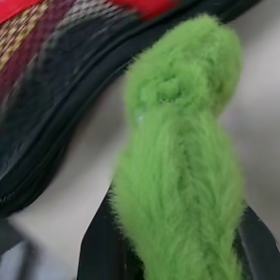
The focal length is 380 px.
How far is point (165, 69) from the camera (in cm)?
7.1
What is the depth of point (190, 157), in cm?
6.1
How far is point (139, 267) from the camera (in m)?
0.063
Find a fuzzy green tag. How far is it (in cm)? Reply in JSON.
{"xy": [182, 176], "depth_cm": 5.9}
